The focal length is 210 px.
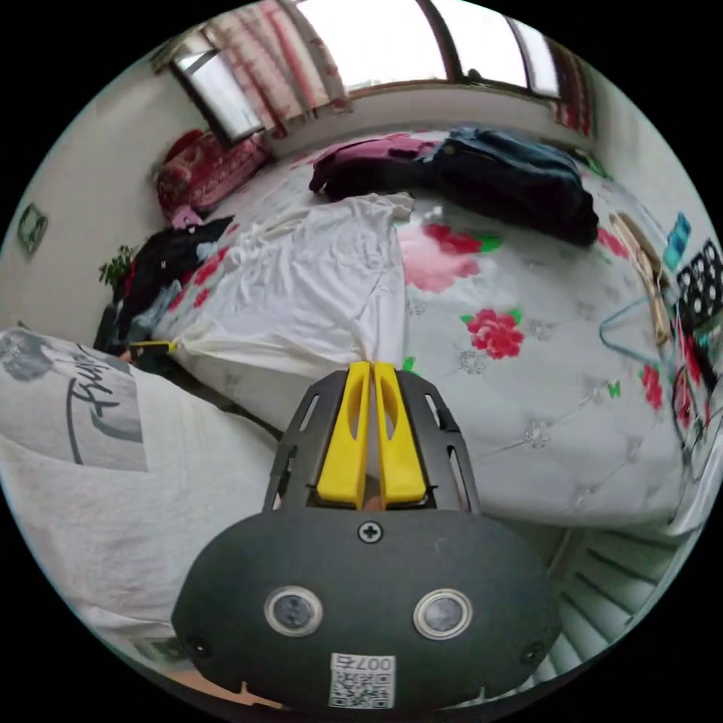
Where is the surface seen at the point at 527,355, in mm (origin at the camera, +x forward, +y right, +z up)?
(272, 259, 21)

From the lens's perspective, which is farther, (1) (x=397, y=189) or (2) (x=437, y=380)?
(1) (x=397, y=189)

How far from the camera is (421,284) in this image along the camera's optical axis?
38.1cm

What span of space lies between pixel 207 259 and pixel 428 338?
111.4 cm

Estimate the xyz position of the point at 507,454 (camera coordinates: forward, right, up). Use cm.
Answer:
(23.3, 19.7, -11.5)

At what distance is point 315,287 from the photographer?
43.5 cm

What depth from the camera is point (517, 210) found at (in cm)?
36.1

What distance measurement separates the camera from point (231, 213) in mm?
1086

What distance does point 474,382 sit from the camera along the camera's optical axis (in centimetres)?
28.6

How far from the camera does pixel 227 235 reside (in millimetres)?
863

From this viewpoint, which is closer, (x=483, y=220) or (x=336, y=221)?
(x=483, y=220)

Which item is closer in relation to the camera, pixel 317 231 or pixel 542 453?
pixel 542 453

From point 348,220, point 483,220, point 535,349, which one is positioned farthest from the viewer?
point 348,220

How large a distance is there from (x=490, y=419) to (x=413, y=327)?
0.627 ft

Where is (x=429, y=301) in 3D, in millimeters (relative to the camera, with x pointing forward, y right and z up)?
(361, 122, 122)

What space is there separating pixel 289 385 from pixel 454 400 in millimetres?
276

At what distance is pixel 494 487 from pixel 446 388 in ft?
0.516

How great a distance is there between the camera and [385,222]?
488 millimetres

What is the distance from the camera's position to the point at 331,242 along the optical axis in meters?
0.506

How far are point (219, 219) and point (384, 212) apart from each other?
46.55 inches

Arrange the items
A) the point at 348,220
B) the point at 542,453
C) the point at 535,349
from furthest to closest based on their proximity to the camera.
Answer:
the point at 348,220 > the point at 535,349 > the point at 542,453

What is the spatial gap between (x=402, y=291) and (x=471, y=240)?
0.231 m

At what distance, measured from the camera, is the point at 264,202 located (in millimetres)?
916
